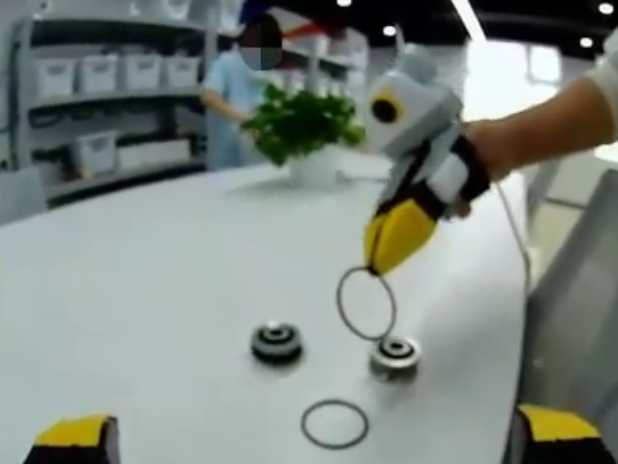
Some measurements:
depth at the spot at pixel (304, 182) (centimetres):
101.3
estimated depth of the spot at pixel (372, 169) (centimetres):
139.2
the spot at pixel (543, 58) observed depth (centimetres):
386.2
